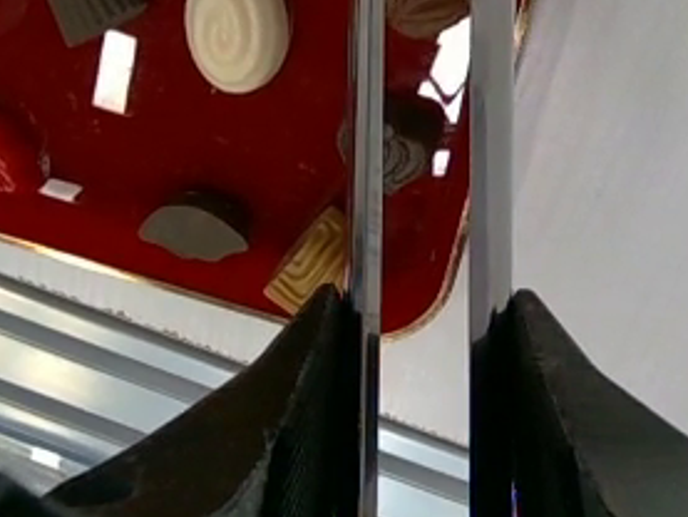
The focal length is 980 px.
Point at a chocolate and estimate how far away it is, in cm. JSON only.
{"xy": [239, 21], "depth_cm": 25.1}
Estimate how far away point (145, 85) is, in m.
0.28
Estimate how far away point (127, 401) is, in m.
0.34
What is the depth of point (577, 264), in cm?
28.6
